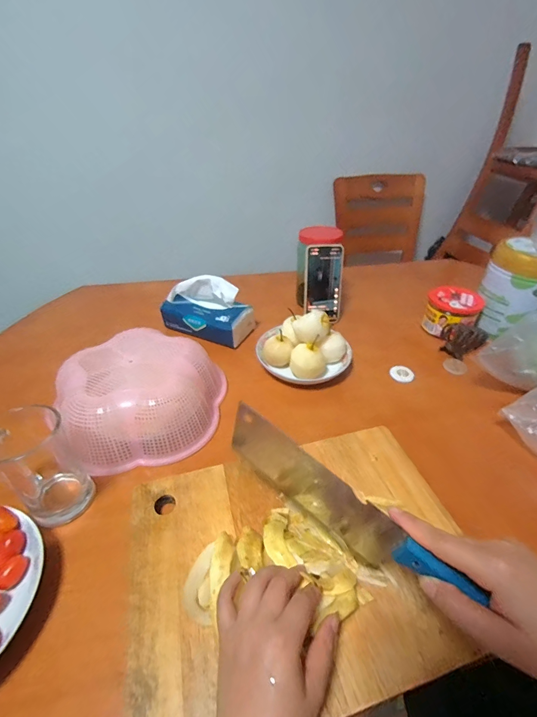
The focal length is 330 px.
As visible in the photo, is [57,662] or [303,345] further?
[303,345]

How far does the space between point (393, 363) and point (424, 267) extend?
49.7 centimetres

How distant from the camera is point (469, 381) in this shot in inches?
23.34

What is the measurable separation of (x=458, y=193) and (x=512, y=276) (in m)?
1.056

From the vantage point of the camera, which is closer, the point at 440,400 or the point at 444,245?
the point at 440,400

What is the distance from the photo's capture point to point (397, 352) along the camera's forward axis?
2.158 ft

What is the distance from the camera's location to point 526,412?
18.38 inches

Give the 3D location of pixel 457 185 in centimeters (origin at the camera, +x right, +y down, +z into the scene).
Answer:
(79.4, -72.7, 140.5)

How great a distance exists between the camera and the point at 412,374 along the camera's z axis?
59.5 cm

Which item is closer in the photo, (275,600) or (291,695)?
(291,695)

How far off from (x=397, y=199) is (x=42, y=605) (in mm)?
1639

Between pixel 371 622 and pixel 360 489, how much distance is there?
0.133 m

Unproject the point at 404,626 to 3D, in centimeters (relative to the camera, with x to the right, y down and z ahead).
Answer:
(12.4, 24.4, 30.4)

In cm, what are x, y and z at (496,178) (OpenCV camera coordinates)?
(91.8, -72.4, 134.5)

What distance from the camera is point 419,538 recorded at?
0.818 ft

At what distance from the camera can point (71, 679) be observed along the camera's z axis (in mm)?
288

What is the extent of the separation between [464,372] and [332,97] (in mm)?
1184

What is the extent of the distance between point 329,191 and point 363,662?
147.5cm

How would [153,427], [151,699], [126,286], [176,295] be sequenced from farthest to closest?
[126,286]
[176,295]
[153,427]
[151,699]

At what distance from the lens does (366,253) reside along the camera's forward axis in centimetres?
149.0

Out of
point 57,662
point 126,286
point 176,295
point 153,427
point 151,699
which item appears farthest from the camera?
point 126,286

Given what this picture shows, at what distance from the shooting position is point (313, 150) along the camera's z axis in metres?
1.326

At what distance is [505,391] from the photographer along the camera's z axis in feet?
1.856
